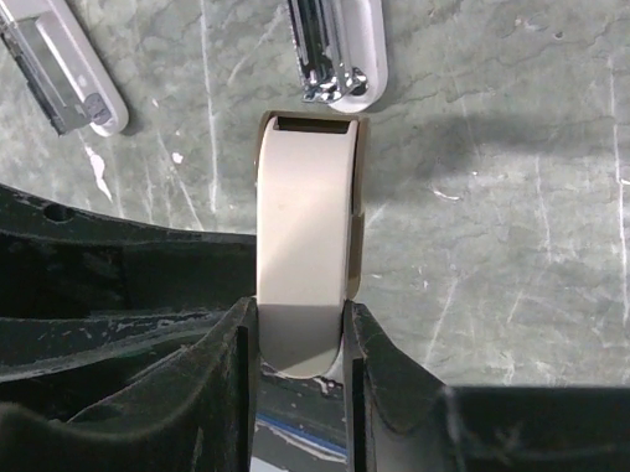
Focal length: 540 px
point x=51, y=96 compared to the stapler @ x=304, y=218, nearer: the stapler @ x=304, y=218
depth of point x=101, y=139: 310 millimeters
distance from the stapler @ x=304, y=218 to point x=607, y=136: 92 millimeters
